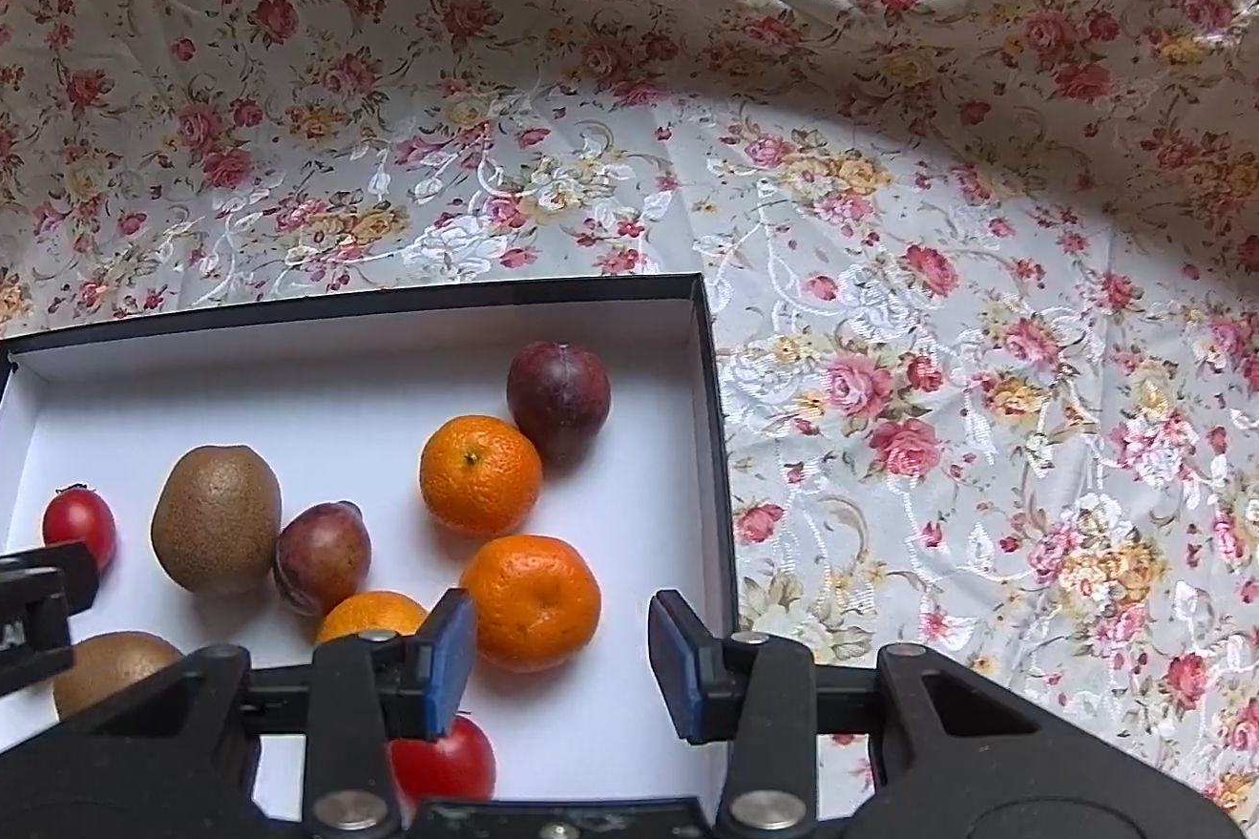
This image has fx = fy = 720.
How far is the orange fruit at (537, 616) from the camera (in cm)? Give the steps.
Physical span ≈ 4.1 cm
Edge pixels: (516, 536), (551, 667)
Apparent span = √((551 − 516)² + (667 − 536)²) = 136 px
Depth = focal length × physical span / apparent span = 720 × 4.1 / 136 = 21.7 cm
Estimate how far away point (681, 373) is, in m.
0.261
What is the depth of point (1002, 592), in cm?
21.6
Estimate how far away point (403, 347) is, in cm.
27.0
